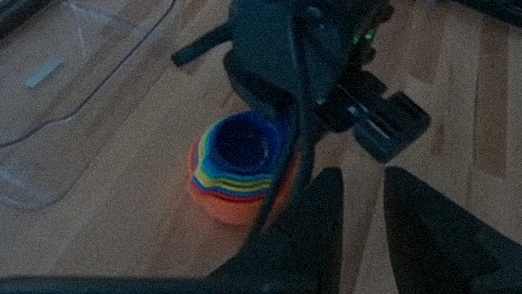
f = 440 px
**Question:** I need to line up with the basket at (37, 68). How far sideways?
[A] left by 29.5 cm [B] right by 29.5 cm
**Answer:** [A]

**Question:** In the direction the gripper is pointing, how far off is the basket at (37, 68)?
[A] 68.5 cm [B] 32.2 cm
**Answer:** [B]

